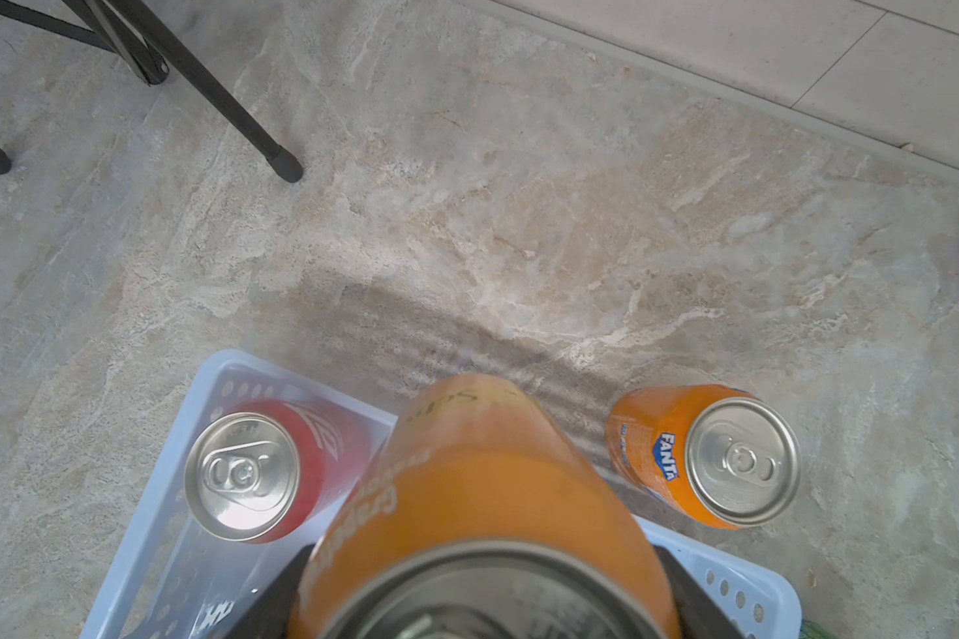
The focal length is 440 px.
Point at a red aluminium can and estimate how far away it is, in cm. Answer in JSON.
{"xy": [278, 458], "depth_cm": 20.9}
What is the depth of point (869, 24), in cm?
28.5
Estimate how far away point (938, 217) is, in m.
0.339
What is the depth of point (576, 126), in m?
0.361
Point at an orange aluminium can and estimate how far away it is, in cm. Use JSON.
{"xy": [700, 444], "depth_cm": 20.7}
